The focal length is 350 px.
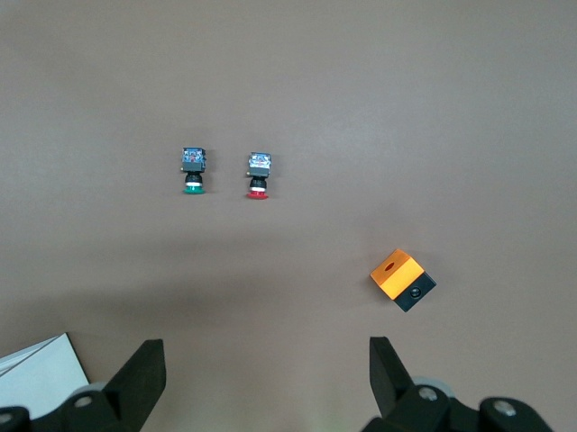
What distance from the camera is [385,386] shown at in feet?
0.420

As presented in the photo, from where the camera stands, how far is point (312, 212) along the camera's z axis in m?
0.638

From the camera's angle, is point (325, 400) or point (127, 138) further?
point (325, 400)

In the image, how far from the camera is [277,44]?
60.2 cm

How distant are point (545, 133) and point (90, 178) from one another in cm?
82.6

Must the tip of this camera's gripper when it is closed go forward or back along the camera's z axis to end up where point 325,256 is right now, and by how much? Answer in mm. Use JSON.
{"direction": "forward", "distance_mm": 483}

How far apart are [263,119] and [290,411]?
1.862ft

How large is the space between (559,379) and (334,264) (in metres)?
0.499

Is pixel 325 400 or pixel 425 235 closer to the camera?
pixel 425 235

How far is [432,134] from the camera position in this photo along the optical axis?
620 millimetres

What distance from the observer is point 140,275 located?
0.653 metres

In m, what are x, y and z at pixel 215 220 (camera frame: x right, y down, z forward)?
(-0.139, 0.007, 0.641)

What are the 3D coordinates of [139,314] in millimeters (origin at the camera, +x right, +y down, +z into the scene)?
(-289, 186, 662)

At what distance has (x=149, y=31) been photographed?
601 mm

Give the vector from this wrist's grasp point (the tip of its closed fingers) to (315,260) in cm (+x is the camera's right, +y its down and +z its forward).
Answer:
(5.6, 2.0, 48.5)

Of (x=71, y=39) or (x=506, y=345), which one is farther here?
(x=506, y=345)

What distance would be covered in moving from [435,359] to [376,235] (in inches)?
10.82

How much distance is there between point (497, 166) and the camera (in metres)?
0.626

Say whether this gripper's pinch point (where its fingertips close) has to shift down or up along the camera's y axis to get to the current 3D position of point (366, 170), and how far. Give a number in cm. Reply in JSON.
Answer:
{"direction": "up", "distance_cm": 14.4}

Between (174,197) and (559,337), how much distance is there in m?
0.778

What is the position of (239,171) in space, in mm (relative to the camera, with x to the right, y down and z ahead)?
(-92, -83, 630)

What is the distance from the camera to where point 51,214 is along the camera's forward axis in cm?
64.0

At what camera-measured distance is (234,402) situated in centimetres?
68.5

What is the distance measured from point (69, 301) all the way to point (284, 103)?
0.550 metres

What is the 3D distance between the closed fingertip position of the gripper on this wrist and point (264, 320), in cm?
52.0
